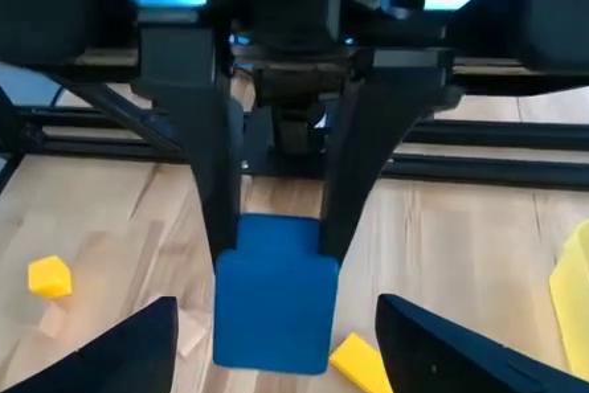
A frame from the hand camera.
Q1. What width must the gripper clear to close on the yellow block at column 49, row 273 in metres? Round it. Leave out the unit.
A1. 0.04

Q2. From this vantage point, how far off is the yellow block at column 49, row 273 in metres? Round it. Leave out the unit.
A2. 0.42

